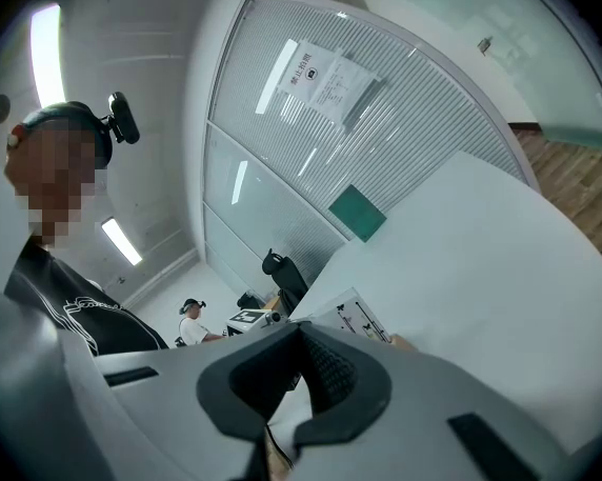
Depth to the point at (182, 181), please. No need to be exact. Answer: Roughly 210 cm
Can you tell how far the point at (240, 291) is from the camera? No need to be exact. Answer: Roughly 341 cm
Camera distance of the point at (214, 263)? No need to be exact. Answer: Roughly 342 cm
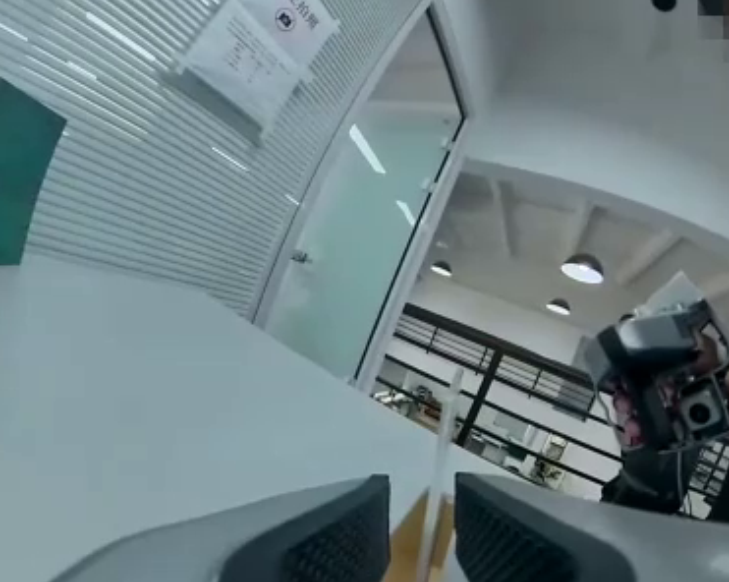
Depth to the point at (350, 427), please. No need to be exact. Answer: Roughly 35 cm
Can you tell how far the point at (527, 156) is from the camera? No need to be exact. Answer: Roughly 179 cm
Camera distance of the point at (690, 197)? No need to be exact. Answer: Roughly 119 cm
